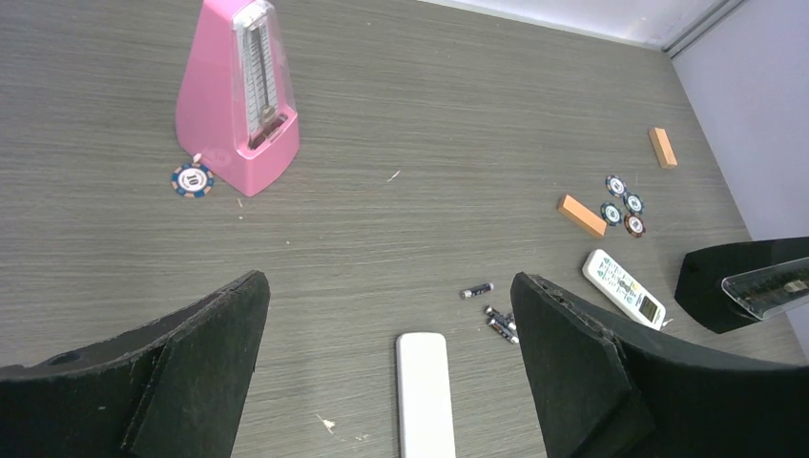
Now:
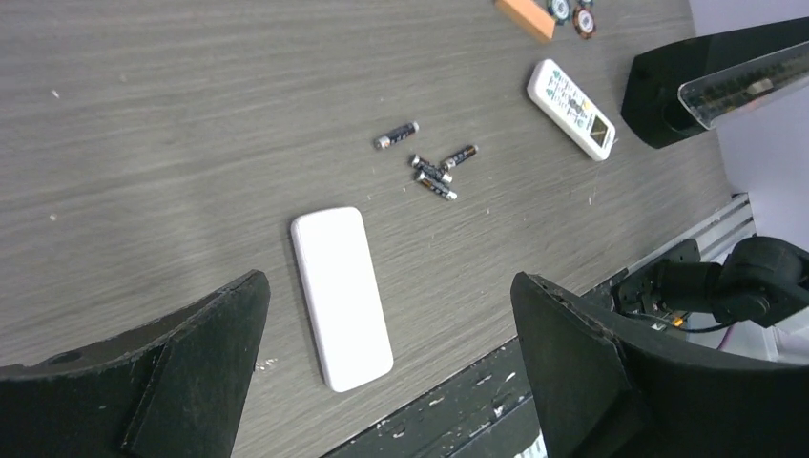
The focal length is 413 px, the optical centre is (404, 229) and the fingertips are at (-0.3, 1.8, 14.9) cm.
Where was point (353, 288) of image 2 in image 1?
[433, 393]
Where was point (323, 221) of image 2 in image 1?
[418, 338]
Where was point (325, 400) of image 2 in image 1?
out of view
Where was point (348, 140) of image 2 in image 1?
[443, 289]
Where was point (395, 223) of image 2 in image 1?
[470, 353]
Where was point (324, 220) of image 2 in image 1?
[419, 338]
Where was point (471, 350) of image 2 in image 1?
out of view
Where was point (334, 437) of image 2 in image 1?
out of view
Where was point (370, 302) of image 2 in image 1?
[444, 409]
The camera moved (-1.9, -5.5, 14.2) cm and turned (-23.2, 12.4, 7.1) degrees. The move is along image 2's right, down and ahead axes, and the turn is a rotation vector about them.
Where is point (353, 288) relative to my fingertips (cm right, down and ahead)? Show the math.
In image 1: (433, 393)
Lens distortion: small
Without the rotation = (433, 393) rotated by (23.2, -12.4, -7.1) degrees = (352, 219)
Disparity in y = 219 - 288 = -69 px
Pixels from centre = 219 - 229 = -10 px
Depth = (focal length * move down - pixels from centre * move ahead) / disparity = (413 * (-5.5) - (-10) * 14.2) / (-69) = (-2271.5 - (-142)) / (-69) = -2129.5 / (-69) = 30.9 cm
Right of the camera = (x - centre x) * depth / focal length = (353 - 404) * 30.9 / 413 = -3.8 cm
Down from the camera = (y - centre y) * depth / focal length = (288 - 229) * 30.9 / 413 = 4.4 cm
Offset = (right, down, depth) - fingertips = (-3.8, 4.4, 30.9) - (-0.3, 1.8, 14.9) = (-3.5, 2.6, 16.0) cm
If I closed now, would that point be between the fingertips? no
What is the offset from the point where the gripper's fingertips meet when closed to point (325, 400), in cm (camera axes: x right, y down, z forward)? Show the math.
In image 1: out of view, so can't triangulate
Depth by eye: about 31.2 cm
Right of the camera = (x - centre x) * depth / focal length = (325 - 404) * 31.2 / 413 = -6.0 cm
Down from the camera = (y - centre y) * depth / focal length = (400 - 229) * 31.2 / 413 = 12.9 cm
Offset = (right, down, depth) - fingertips = (-6.0, 12.9, 31.2) - (-0.3, 1.8, 14.9) = (-5.7, 11.1, 16.3) cm
If I closed now, would that point be between the fingertips? no
